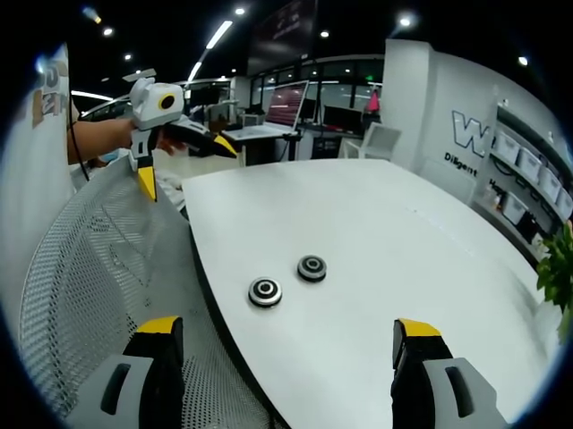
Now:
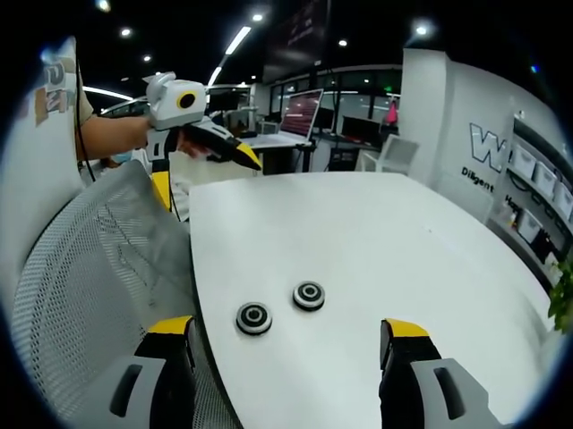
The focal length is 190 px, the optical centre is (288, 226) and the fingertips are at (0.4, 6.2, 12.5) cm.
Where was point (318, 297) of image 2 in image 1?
[320, 268]
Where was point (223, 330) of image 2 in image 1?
[236, 305]
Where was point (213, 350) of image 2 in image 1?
[228, 326]
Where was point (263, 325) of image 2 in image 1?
[274, 297]
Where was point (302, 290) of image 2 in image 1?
[305, 263]
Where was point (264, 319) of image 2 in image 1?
[275, 291]
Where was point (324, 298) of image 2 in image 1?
[326, 269]
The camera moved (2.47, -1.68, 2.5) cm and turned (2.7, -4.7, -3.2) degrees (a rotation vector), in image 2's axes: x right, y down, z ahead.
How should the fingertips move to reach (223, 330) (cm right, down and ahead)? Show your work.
In image 1: (236, 305)
Lens distortion: too large to triangulate
Estimated depth ~ 19.7 cm
Right of the camera ~ -8.0 cm
Down from the camera ~ 12.6 cm
From the fingertips = (right, down, depth) - fingertips = (-8.0, 12.6, 19.7) - (0.4, 6.2, 12.5) = (-8.4, 6.4, 7.2) cm
Is that point where the fingertips would close? no
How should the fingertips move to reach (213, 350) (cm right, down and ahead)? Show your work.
In image 1: (228, 326)
Lens distortion: too large to triangulate
Estimated depth ~ 17.1 cm
Right of the camera ~ -8.6 cm
Down from the camera ~ 14.2 cm
From the fingertips = (right, down, depth) - fingertips = (-8.6, 14.2, 17.1) - (0.4, 6.2, 12.5) = (-9.0, 8.0, 4.6) cm
Is that point where the fingertips would close? no
